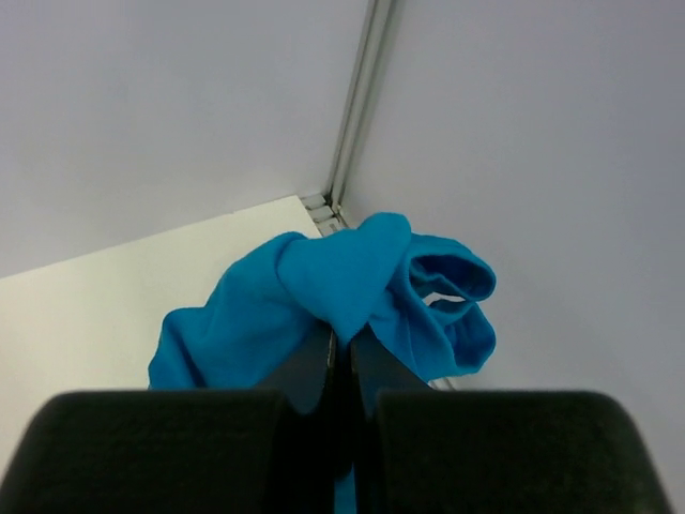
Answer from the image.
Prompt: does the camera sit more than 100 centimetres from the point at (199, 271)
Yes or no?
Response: no

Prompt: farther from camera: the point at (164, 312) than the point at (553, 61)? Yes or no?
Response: yes

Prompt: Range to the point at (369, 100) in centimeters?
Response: approx. 57.7 centimetres

